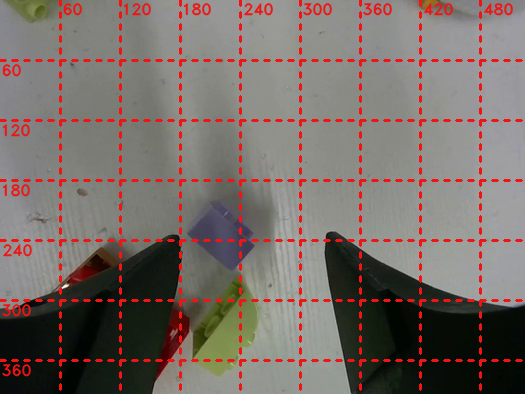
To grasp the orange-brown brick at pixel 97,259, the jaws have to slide left.
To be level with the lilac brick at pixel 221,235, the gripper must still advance 0.014 metres.
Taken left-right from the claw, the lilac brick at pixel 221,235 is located 0.017 metres to the left.
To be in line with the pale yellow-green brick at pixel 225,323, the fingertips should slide 0.016 metres to the left.
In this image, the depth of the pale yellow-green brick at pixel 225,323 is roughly 0.176 metres.
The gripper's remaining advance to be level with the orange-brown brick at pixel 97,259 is 0.008 metres.
